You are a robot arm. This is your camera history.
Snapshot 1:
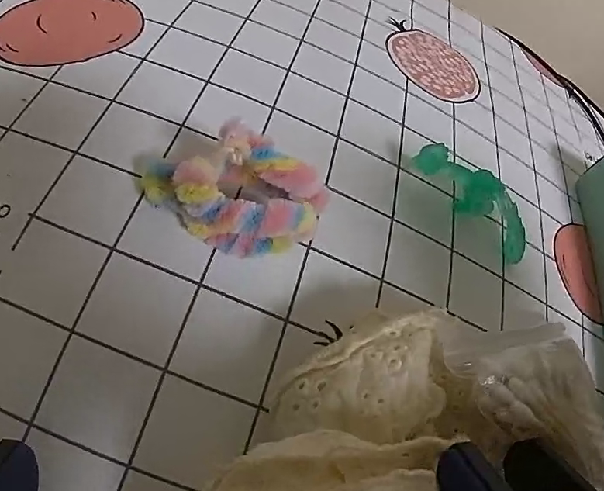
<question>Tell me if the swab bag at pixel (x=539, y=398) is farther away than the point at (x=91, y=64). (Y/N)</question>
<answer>N</answer>
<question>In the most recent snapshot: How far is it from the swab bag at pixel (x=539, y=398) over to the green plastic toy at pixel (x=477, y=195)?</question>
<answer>About 9.5 cm, straight-line.</answer>
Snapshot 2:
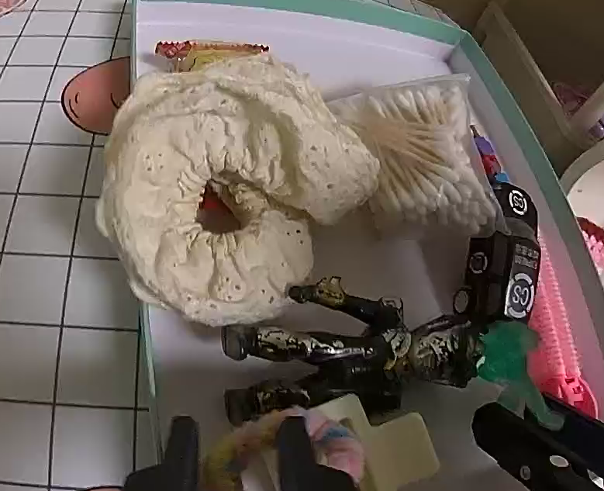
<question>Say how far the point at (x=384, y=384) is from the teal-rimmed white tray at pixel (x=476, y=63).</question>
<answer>Approximately 25.3 cm.</answer>
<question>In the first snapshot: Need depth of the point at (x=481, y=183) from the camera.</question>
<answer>Roughly 19.5 cm.</answer>
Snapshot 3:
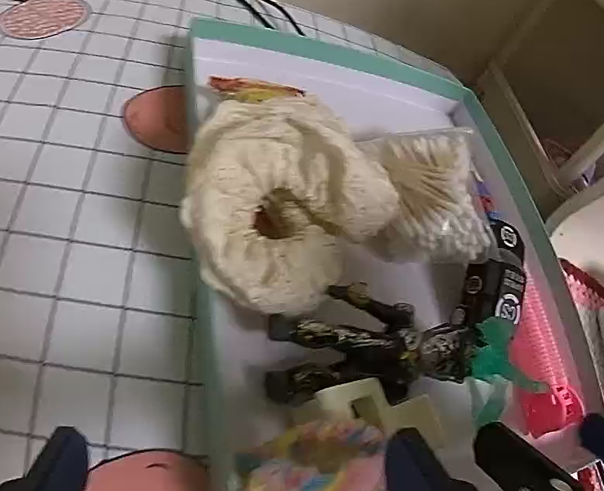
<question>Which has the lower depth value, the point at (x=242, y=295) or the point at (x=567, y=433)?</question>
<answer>That's the point at (x=242, y=295).</answer>
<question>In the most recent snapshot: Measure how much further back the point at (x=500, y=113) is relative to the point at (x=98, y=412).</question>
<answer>By about 34.2 cm.</answer>
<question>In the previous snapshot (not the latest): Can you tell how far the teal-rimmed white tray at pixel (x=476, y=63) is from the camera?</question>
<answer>Maybe 30.8 cm.</answer>
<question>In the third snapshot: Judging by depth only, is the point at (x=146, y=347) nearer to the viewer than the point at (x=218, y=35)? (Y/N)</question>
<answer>Y</answer>
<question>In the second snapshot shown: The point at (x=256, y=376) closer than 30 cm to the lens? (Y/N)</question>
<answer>Y</answer>
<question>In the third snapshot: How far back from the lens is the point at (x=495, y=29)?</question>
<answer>Estimated at 50.3 cm.</answer>
